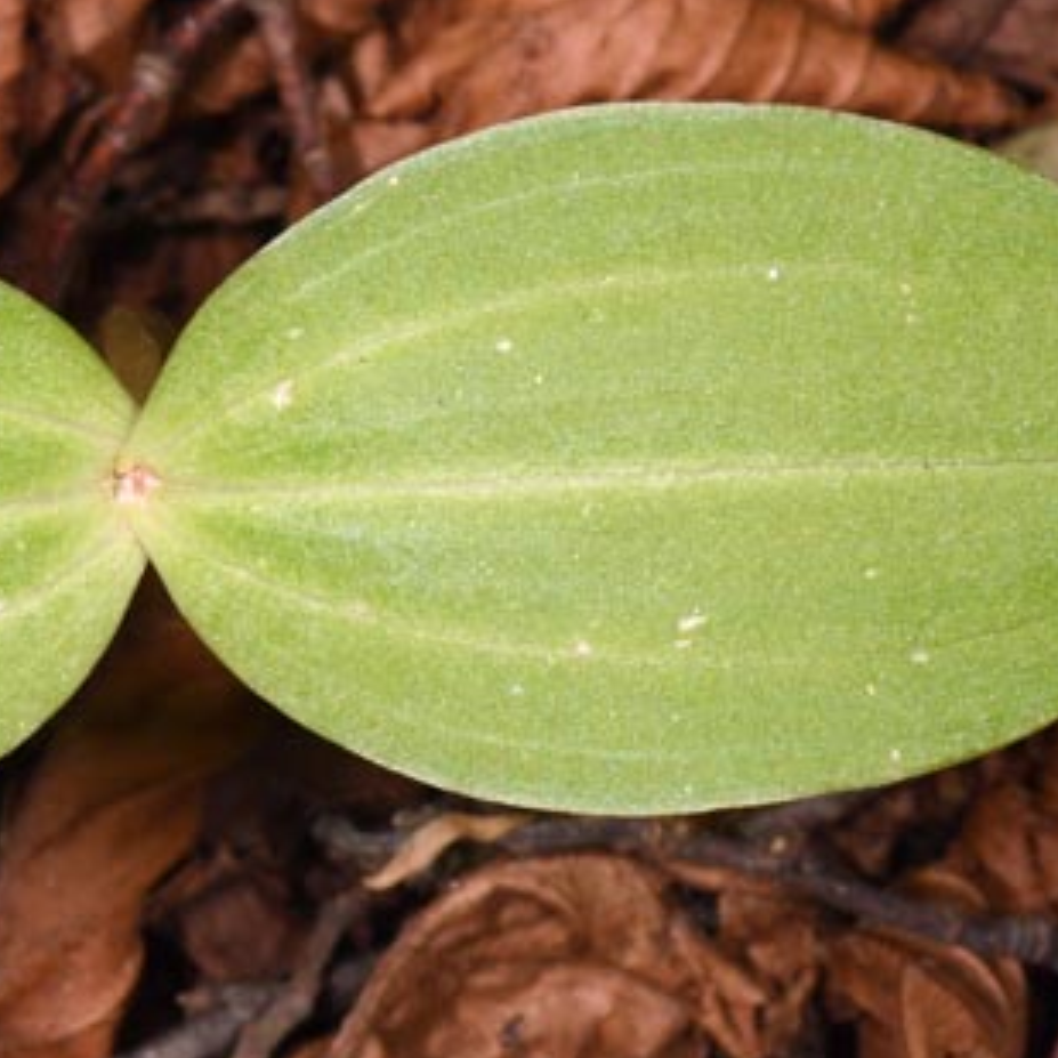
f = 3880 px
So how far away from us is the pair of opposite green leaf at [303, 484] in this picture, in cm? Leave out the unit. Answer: 22.0
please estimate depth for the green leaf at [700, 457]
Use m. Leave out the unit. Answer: 0.215
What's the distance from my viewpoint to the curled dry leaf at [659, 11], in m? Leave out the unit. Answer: 0.272
